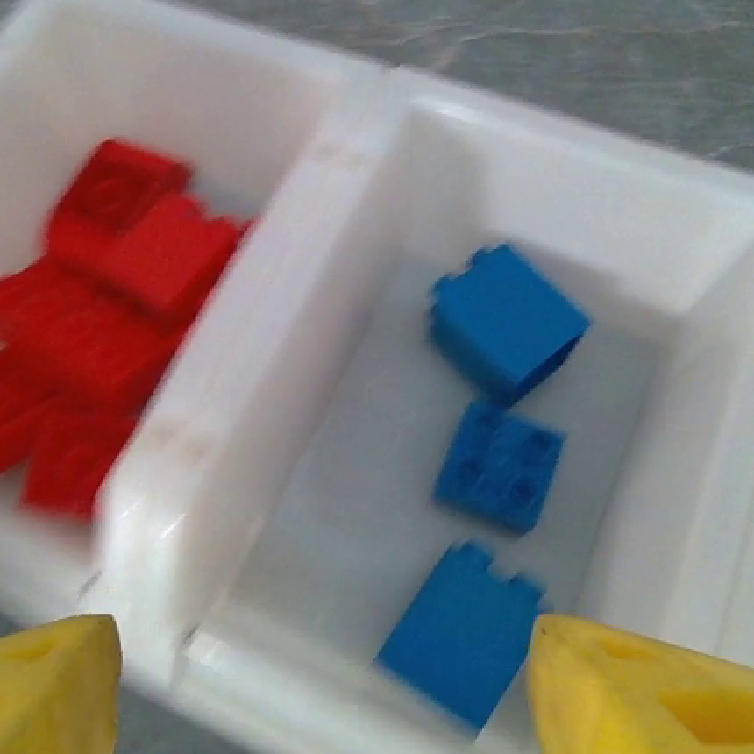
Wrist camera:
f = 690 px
When adding a border on one side to centre the small blue brick at (500, 465), which side is left without a border, left or right?
left
Going from the top of the image toward the bottom, which do you get to later: the small blue brick at (500, 465) or the blue lego at (458, 646)?
the blue lego
Suppose a check flags an error unless the small blue brick at (500, 465) sits right of the gripper from the camera's view. Would the check pass?
yes
